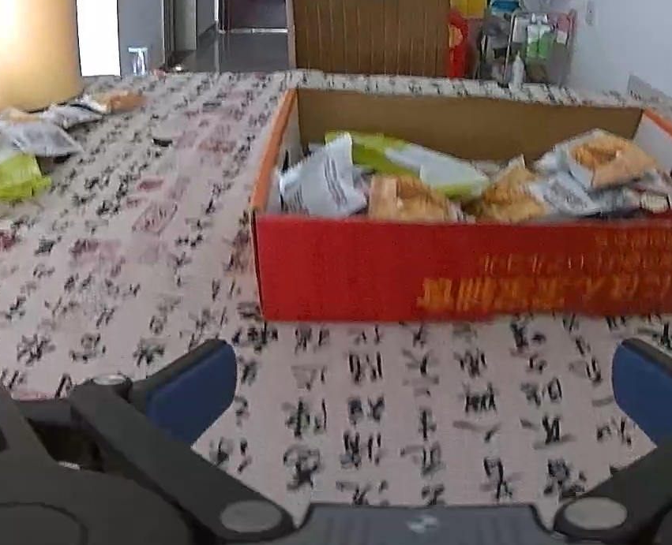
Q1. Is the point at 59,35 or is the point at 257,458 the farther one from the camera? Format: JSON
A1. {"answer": "point at 59,35"}

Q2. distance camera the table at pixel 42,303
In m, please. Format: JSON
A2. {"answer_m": 0.333}

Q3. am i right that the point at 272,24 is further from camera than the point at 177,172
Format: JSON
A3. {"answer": true}

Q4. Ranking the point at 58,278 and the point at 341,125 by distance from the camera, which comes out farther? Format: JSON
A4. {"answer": "point at 341,125"}

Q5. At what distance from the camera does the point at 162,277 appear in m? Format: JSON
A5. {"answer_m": 0.362}

